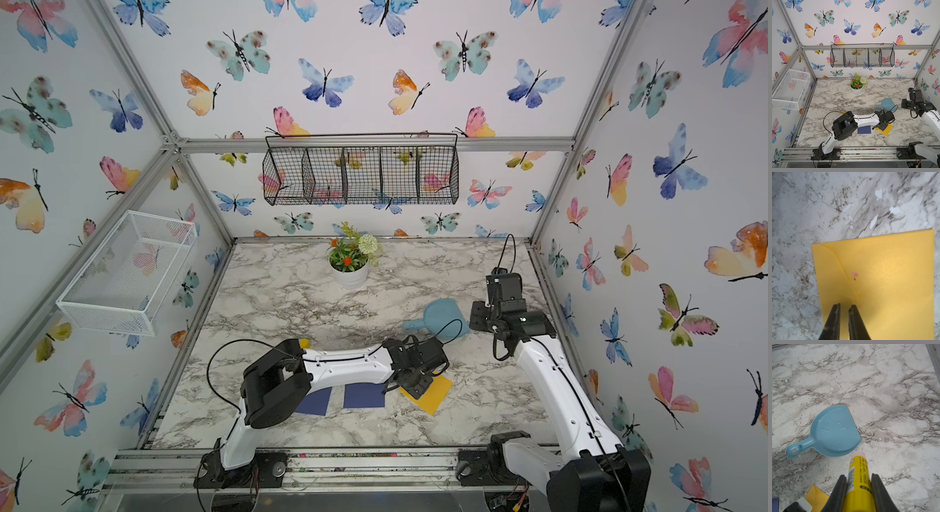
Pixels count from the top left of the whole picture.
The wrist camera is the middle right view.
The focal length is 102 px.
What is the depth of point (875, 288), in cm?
9.3
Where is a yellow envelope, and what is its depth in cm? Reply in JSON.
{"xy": [885, 276], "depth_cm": 9.1}
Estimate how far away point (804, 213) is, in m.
0.089
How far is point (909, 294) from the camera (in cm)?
9.5
